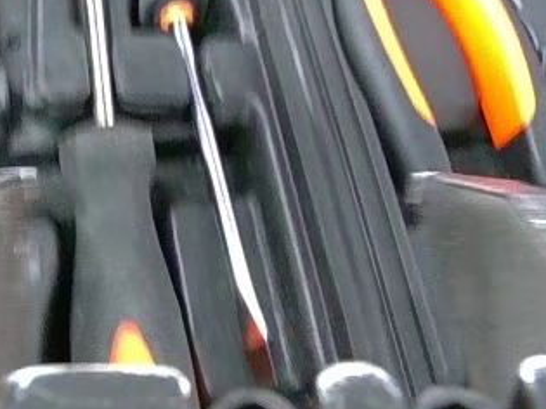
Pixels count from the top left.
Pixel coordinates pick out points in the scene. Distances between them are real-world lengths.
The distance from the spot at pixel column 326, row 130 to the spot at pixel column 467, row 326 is 72 millimeters.
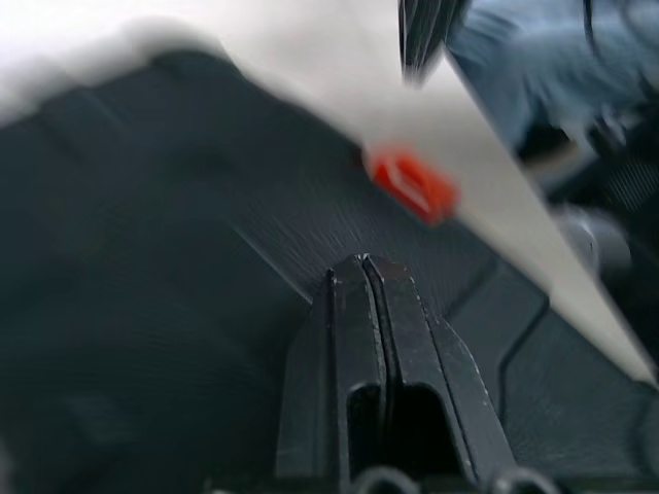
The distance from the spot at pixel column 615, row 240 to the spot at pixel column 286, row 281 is 350 millimeters.
